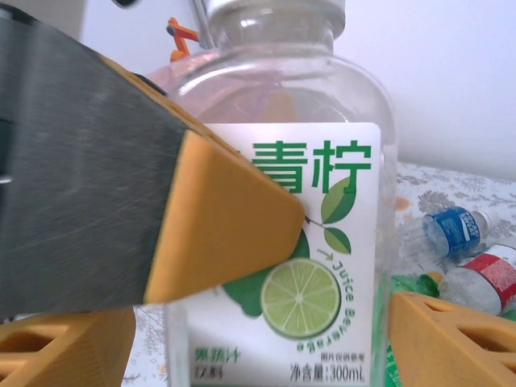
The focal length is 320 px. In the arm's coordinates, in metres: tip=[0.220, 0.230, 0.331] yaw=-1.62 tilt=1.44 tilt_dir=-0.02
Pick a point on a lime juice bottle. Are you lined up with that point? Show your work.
Lime juice bottle: pixel (322, 242)
Spot straight below the gripper: (260, 308)
Gap right in the picture: about 0.022 m
Gap up in the picture: about 0.005 m
Picture right, in the arm's axes = (cos(yaw), sin(yaw)) = (cos(-1.62), sin(-1.62)) = (-0.049, -0.999)
Picture up, in the arm's axes = (-sin(yaw), cos(yaw)) = (0.999, -0.049)
Move = gap right * picture right + gap up * picture up = 0.022 * (-0.049, -0.999) + 0.005 * (0.999, -0.049) = (0.004, -0.022) m
New position = tip + move = (0.220, 0.230) + (0.004, -0.022) = (0.224, 0.208) m
Length of the move = sqrt(0.004^2 + (-0.022)^2) = 0.022 m
Lined up (within 0.02 m)? 0.022 >= 0.02, so no
